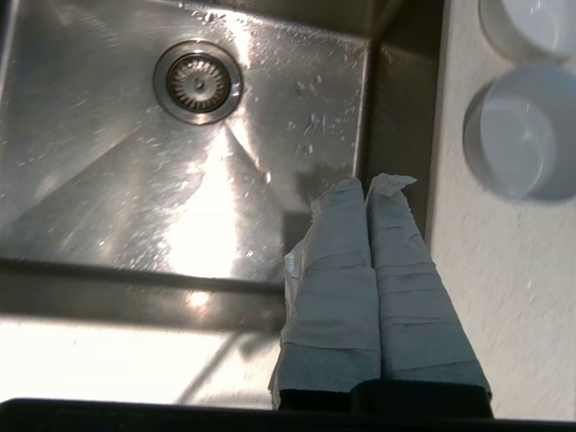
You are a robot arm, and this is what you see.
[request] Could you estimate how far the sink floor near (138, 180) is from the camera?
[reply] About 53.4 cm
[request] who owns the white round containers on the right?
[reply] i can't tell who owns them from a photo.
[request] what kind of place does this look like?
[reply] it looks like a countertop with a metal sink set into it.
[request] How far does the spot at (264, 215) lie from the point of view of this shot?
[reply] About 53.8 cm
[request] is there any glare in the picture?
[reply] yes, there's bright glare reflecting off the shiny metal and the pale counter at the bottom left.
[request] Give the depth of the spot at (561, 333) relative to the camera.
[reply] About 32.6 cm
